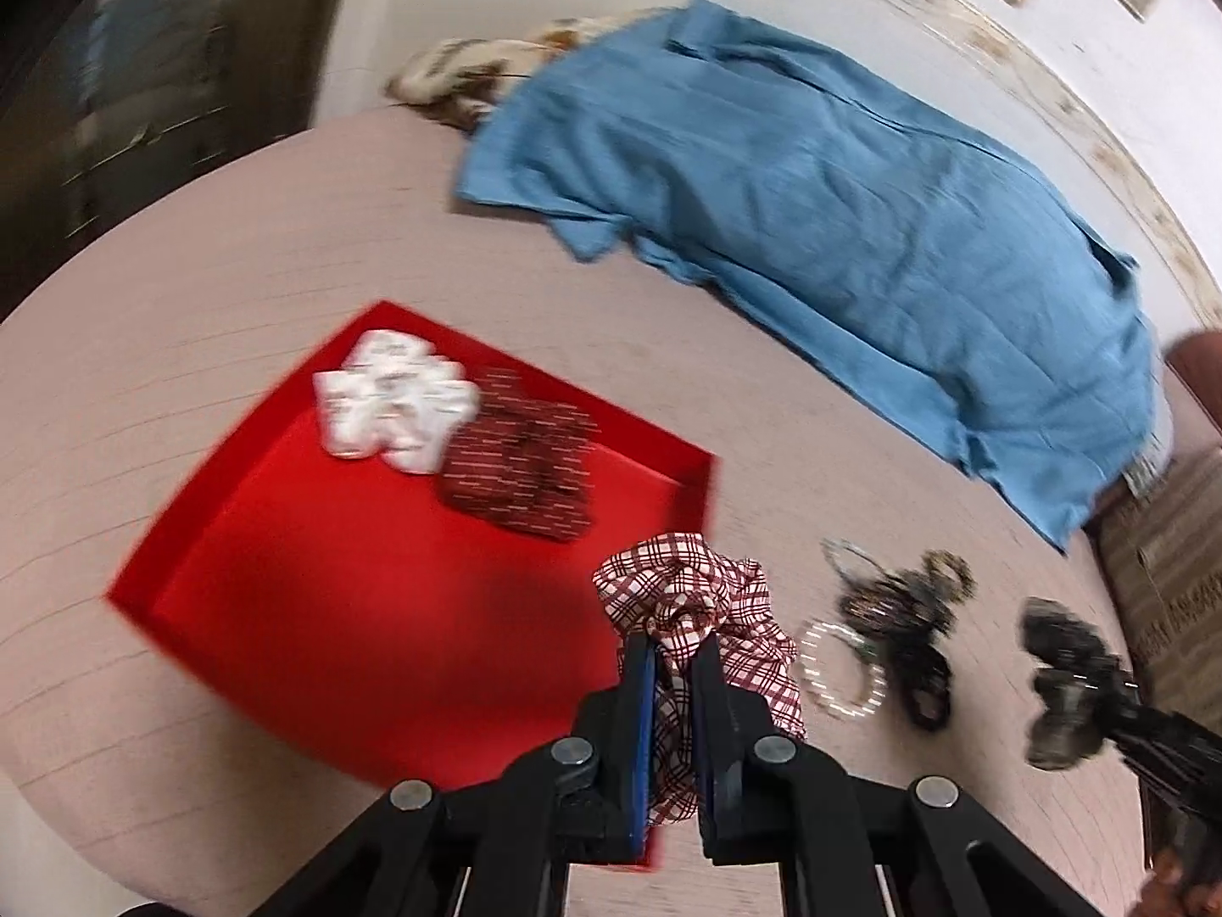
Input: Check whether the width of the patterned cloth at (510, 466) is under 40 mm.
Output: nope
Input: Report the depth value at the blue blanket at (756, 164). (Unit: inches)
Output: 18.8 in
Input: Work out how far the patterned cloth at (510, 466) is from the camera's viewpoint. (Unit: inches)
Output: 9.7 in
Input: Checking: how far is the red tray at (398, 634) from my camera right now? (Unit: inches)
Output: 7.7 in
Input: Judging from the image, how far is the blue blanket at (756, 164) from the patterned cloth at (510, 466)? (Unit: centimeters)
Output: 46.1 cm
